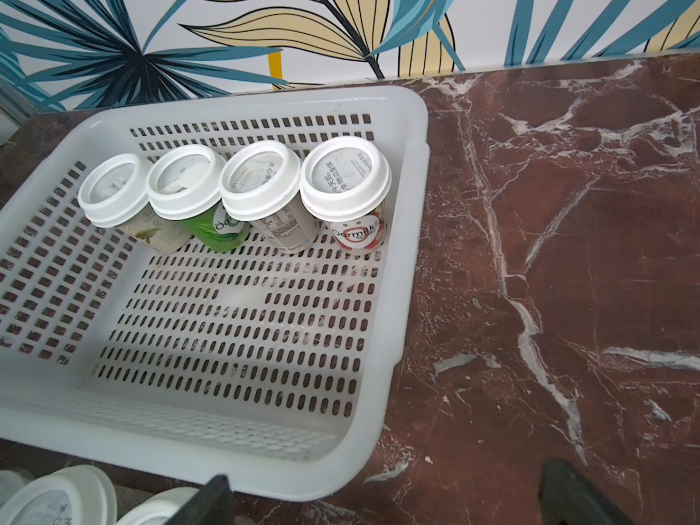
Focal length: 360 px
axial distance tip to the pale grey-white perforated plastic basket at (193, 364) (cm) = 18.2
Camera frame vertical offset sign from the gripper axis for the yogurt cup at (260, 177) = up
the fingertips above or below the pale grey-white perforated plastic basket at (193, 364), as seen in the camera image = below
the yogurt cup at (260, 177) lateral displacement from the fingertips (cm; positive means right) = -11.1
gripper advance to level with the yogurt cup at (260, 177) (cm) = 24.4
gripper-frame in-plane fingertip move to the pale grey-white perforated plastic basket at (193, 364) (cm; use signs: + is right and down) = [-17.1, 11.7]
